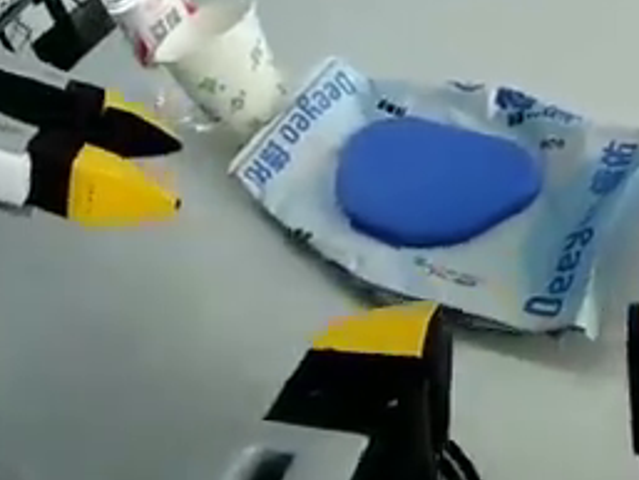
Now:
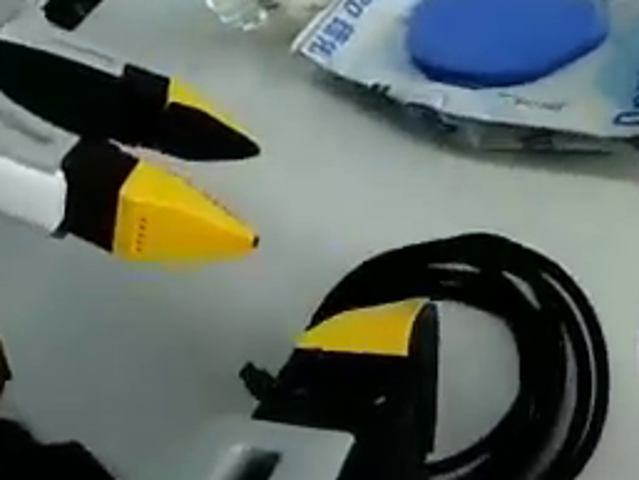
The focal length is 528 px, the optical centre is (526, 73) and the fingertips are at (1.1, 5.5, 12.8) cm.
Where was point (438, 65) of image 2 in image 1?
[362, 216]
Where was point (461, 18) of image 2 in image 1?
[391, 160]
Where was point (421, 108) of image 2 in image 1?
[337, 267]
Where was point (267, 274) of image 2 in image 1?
[205, 383]
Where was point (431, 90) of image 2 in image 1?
[350, 247]
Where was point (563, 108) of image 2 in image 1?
[476, 284]
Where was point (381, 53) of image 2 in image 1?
[311, 191]
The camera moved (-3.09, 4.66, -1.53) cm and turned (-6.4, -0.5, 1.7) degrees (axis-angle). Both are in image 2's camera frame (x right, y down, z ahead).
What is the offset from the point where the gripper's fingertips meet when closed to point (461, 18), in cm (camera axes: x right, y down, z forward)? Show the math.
In image 1: (391, 160)
Lens distortion: small
Without the rotation = (391, 160) rotated by (6.4, 0.5, -1.7) degrees = (399, 104)
Parallax in y = 104 - 18 = 86 px
Pixels from centre = 104 - 73 = 31 px
Depth = (focal length * move down - pixels from centre * move ahead) / parallax = (528 * 4.66 - 31 * (-1.53)) / 86 = (2460.48 - (-47.43)) / 86 = 2507.91 / 86 = 29.2 cm
Right of the camera = (x - centre x) * depth / focal length = (461 - 526) * 29.2 / 528 = -3.6 cm
Down from the camera = (y - centre y) * depth / focal length = (18 - 73) * 29.2 / 528 = -3.0 cm
From the fingertips = (right, down, depth) - fingertips = (-3.6, -3.0, 29.2) - (1.1, 5.5, 12.8) = (-4.7, -8.5, 16.4) cm
Between the fingers? no
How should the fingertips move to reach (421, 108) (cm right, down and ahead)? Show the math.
In image 1: (337, 267)
Lens distortion: too large to triangulate
Depth ~ 23.8 cm
Right of the camera = (x - centre x) * depth / focal length = (421 - 526) * 23.8 / 528 = -4.7 cm
Down from the camera = (y - centre y) * depth / focal length = (108 - 73) * 23.8 / 528 = 1.6 cm
From the fingertips = (right, down, depth) - fingertips = (-4.7, 1.6, 23.8) - (1.1, 5.5, 12.8) = (-5.8, -3.9, 11.0) cm
Between the fingers? no
